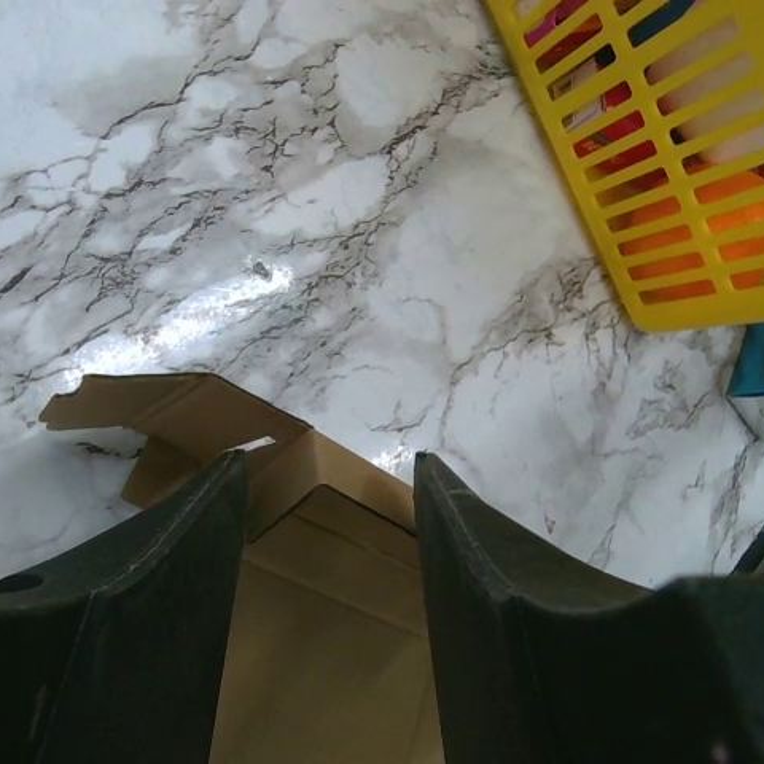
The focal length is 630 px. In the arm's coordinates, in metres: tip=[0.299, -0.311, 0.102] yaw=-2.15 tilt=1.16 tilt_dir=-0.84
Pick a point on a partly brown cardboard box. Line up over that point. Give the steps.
Partly brown cardboard box: at (328, 675)
Spot straight below the gripper: (329, 468)
Error right in the picture ~ 0.033 m
Error up in the picture ~ -0.062 m
Picture right, in the arm's axes = (cos(yaw), sin(yaw)) = (cos(-2.15), sin(-2.15)) = (-0.547, -0.837)
Picture up, in the arm's axes = (-sin(yaw), cos(yaw)) = (0.837, -0.547)
Move = error right * picture right + error up * picture up = 0.033 * (-0.547, -0.837) + (-0.062) * (0.837, -0.547) = (-0.070, 0.006) m
New position = tip + move = (0.299, -0.311) + (-0.070, 0.006) = (0.229, -0.305) m
Distance to move = sqrt((-0.070)**2 + 0.006**2) = 0.070 m
Already lined up (within 0.02 m)? 0.070 >= 0.02, so no
